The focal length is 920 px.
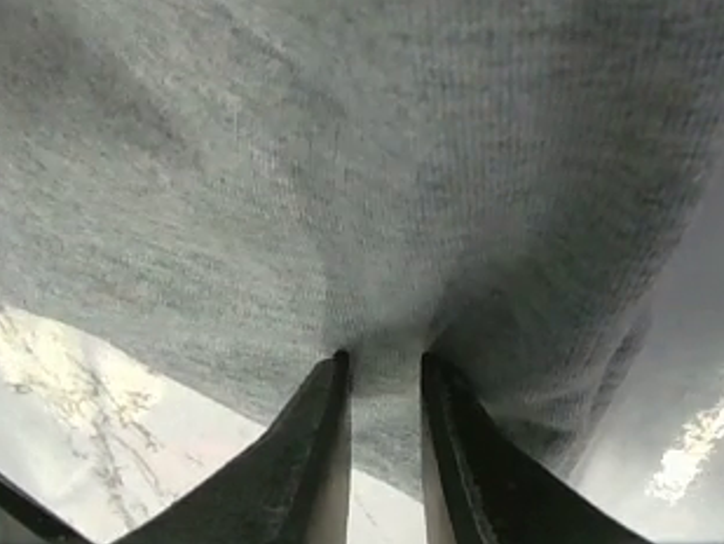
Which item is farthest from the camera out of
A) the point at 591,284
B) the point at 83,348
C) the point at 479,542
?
the point at 83,348

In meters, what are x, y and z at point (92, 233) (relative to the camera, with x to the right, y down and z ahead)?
(-0.050, -0.007, 0.173)

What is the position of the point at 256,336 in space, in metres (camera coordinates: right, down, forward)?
(-0.019, 0.012, 0.172)

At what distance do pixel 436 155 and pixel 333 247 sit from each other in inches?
1.22

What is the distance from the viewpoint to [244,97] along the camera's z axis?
12.9 cm

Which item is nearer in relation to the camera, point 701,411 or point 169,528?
point 169,528

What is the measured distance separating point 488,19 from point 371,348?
0.07 m

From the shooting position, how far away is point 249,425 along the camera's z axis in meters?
0.21

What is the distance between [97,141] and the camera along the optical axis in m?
0.15

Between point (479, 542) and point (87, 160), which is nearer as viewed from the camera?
point (479, 542)

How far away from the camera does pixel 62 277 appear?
0.630ft

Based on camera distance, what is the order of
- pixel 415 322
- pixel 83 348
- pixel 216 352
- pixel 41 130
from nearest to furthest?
pixel 415 322, pixel 41 130, pixel 216 352, pixel 83 348

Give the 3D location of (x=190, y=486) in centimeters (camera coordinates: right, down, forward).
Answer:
(-4.7, 5.9, 25.6)

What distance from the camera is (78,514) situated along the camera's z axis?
1.133 feet

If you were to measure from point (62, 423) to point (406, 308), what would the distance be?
181 millimetres

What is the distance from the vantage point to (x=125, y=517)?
31.2 centimetres

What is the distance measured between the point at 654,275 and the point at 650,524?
0.05 metres

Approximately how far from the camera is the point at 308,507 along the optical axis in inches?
3.51

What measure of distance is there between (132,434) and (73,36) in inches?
5.56

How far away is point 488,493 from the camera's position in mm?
91

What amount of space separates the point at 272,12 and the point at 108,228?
0.227ft

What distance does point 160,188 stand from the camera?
0.15 m

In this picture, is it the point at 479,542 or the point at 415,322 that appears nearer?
the point at 479,542
